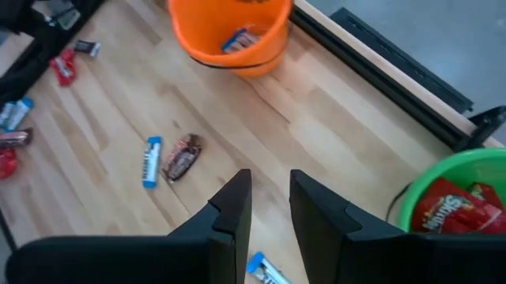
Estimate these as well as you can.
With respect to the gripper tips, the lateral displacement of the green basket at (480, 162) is 21.0 centimeters right.
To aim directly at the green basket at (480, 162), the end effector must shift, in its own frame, down.
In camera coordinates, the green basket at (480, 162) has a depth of 24.5 centimeters.
